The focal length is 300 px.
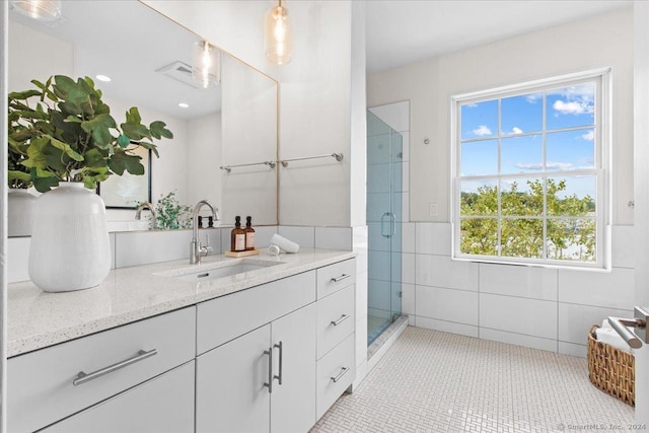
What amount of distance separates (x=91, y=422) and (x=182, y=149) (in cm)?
122

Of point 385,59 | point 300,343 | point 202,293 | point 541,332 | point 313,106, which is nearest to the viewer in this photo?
point 202,293

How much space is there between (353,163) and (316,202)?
1.14 feet

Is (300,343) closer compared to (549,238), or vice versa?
(300,343)

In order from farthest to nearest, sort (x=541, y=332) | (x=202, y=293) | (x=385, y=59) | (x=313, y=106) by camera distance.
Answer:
(x=385, y=59) → (x=541, y=332) → (x=313, y=106) → (x=202, y=293)

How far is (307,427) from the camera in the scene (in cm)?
140

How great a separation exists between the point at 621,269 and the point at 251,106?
2856 mm

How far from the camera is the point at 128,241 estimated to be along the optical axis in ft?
4.29

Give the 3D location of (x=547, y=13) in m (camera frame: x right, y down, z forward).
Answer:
(1.66, -1.51, 2.27)

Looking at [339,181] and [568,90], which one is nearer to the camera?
[339,181]

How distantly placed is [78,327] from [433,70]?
3.16 meters

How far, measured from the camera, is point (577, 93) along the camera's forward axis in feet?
7.95

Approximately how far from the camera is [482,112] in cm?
277

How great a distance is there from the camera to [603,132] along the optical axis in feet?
7.56

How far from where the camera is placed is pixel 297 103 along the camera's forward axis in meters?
2.10

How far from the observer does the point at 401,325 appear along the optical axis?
280 centimetres

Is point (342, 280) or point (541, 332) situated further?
point (541, 332)

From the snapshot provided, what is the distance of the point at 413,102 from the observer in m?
2.97

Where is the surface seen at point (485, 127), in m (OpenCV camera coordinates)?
(1.46, -0.81, 2.76)

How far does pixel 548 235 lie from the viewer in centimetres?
251

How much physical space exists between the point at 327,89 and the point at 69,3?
1.27 meters

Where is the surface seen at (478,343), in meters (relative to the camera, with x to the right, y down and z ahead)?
(1.29, 1.06, 2.56)

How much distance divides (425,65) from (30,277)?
125 inches
